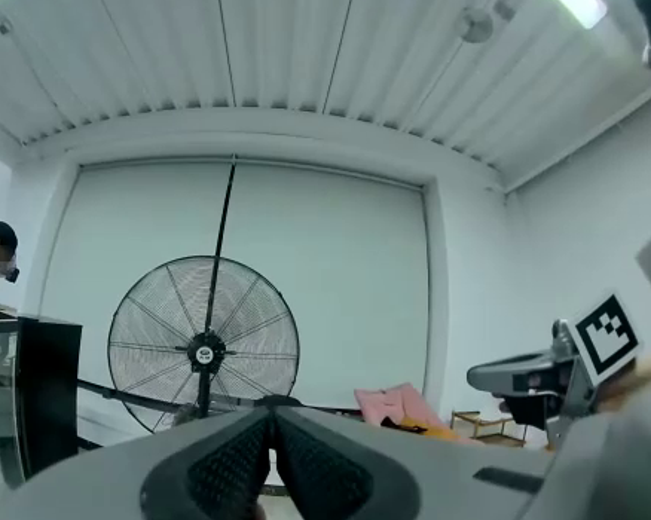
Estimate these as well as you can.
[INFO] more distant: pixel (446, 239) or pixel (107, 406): pixel (446, 239)
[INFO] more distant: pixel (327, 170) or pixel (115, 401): pixel (327, 170)
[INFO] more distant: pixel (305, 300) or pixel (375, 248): pixel (375, 248)
